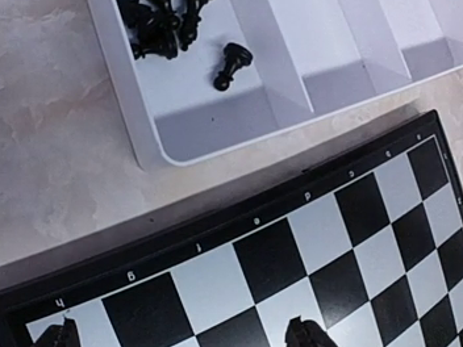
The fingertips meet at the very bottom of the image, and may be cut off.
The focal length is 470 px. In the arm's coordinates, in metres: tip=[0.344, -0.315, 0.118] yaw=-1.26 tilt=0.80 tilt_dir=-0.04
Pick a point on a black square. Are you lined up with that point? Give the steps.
Black square: at (146, 314)
Where the gripper would land if lowered straight down: (103, 300)
Offset right in the picture: about 0.019 m
Offset up in the picture: about -0.007 m
Picture right, in the arm's axes = (cos(yaw), sin(yaw)) = (cos(-1.26), sin(-1.26)) = (0.306, -0.952)
Picture up, in the arm's axes = (-sin(yaw), cos(yaw)) = (0.952, 0.306)
Move = offset right * picture right + offset up * picture up = 0.019 * (0.306, -0.952) + (-0.007) * (0.952, 0.306) = (-0.001, -0.020) m
New position = tip + move = (0.344, -0.315) + (-0.001, -0.020) = (0.343, -0.335) m
Distance to move = sqrt((-0.001)^2 + (-0.020)^2) = 0.02002 m
Lined up (within 0.02 m)? 0.02002 >= 0.02, so no
